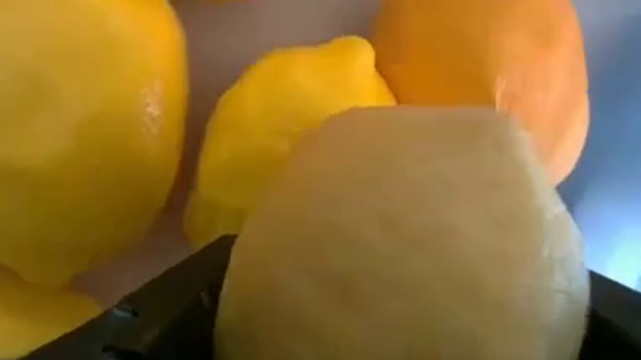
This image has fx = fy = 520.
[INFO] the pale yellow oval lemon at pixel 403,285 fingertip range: 4.3 centimetres.
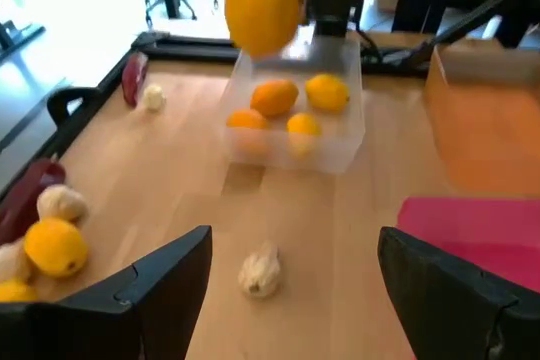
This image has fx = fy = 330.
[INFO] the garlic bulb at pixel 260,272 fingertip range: 19.9 centimetres.
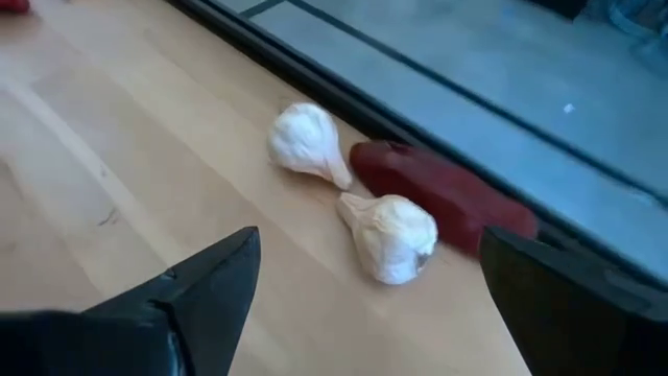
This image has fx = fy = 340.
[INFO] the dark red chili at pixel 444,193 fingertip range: 10.7 centimetres.
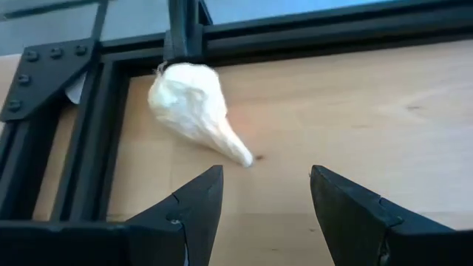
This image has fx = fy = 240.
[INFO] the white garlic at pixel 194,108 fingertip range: 5.3 centimetres.
